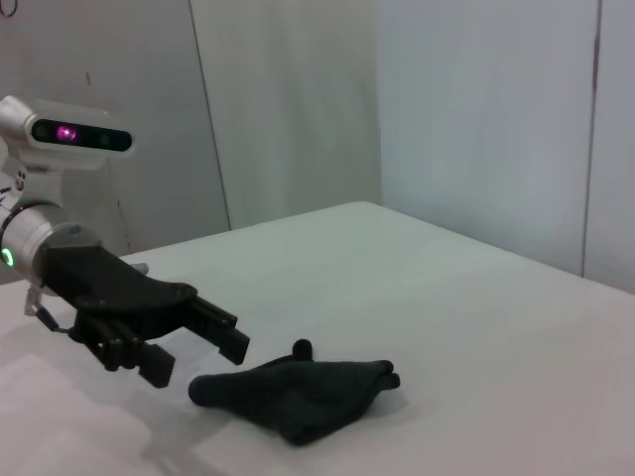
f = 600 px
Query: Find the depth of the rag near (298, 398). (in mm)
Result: 421mm
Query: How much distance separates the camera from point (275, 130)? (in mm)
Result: 1496mm
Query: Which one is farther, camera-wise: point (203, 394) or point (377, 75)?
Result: point (377, 75)
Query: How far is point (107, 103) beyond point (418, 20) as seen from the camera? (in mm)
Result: 948mm
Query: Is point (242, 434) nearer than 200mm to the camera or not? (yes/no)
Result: no
